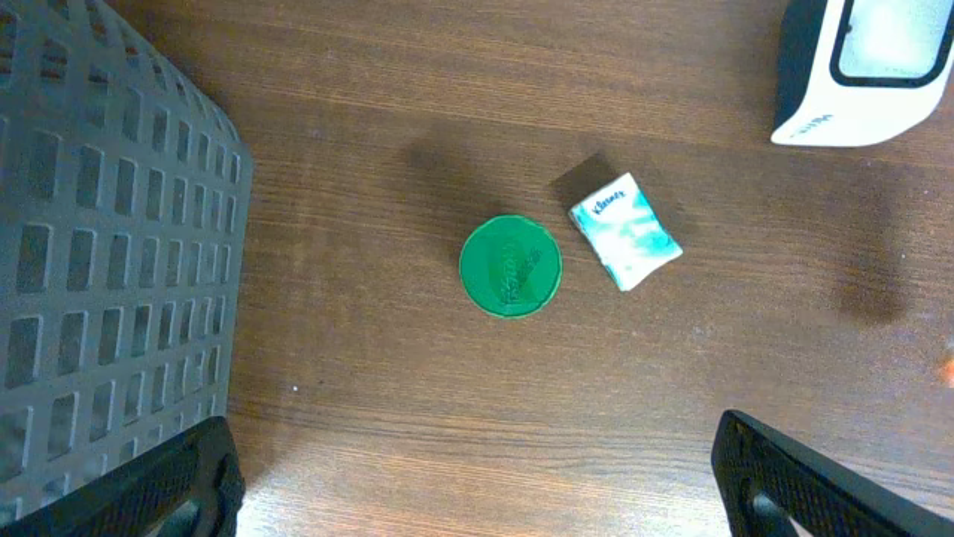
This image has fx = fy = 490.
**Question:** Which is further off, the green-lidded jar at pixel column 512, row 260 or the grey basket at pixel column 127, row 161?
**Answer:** The green-lidded jar, it's more distant.

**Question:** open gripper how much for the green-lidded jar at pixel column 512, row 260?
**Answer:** 6.4 centimeters wide.

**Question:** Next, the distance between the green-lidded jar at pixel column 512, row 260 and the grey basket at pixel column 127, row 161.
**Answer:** It comes to 21.5 centimeters.

